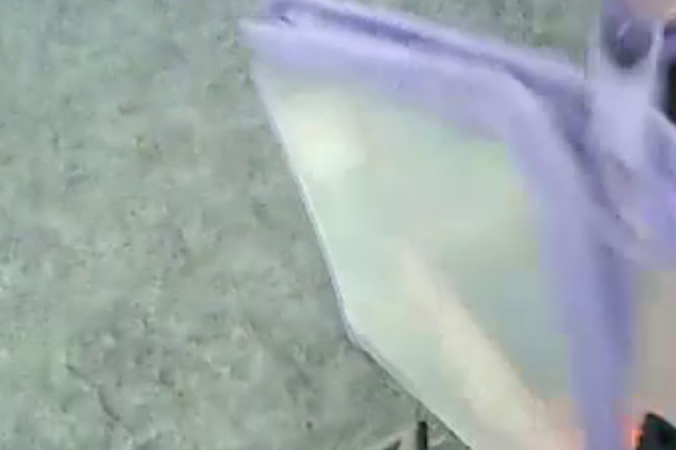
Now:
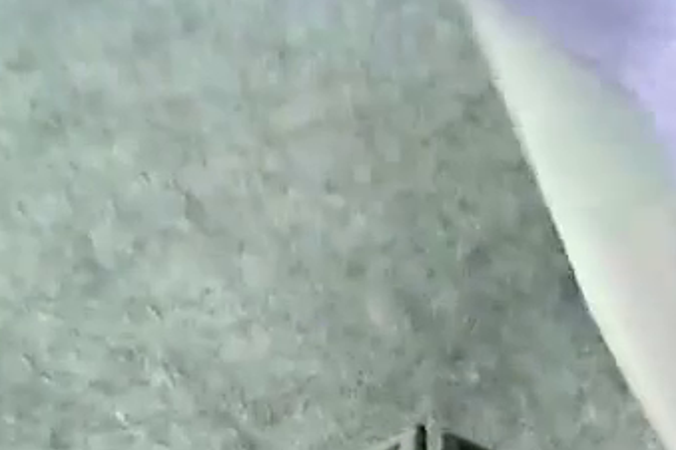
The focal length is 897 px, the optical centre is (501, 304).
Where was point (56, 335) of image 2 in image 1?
[161, 303]
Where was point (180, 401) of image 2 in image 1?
[253, 348]
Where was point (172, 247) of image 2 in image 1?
[244, 238]
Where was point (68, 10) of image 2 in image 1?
[161, 69]
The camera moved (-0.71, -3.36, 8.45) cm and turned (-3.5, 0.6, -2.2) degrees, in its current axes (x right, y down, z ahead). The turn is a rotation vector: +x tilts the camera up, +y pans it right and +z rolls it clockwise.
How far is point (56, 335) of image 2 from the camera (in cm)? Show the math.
Same point in image 1: (161, 303)
Lens distortion: small
With the camera's turn undone = (161, 303) rotated by (3.5, -0.6, 2.2) degrees = (151, 235)
Parallax in y = 235 - 335 = -100 px
Pixels from centre = 235 - 304 = -69 px
Depth = (focal length · move down - pixels from centre · move ahead) / parallax = (897 · (-3.36) - (-69) · 8.45) / (-100) = (-3013.92 - (-583.05)) / (-100) = -2430.87 / (-100) = 24.3 cm
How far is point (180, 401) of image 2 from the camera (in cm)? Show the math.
Same point in image 1: (253, 348)
Lens distortion: small
With the camera's turn undone = (253, 348) rotated by (3.5, -0.6, 2.2) degrees = (243, 283)
Parallax in y = 283 - 401 = -118 px
Pixels from centre = 283 - 304 = -21 px
Depth = (focal length · move down - pixels from centre · move ahead) / parallax = (897 · (-3.36) - (-21) · 8.45) / (-118) = (-3013.92 - (-177.45)) / (-118) = -2836.47 / (-118) = 24.0 cm
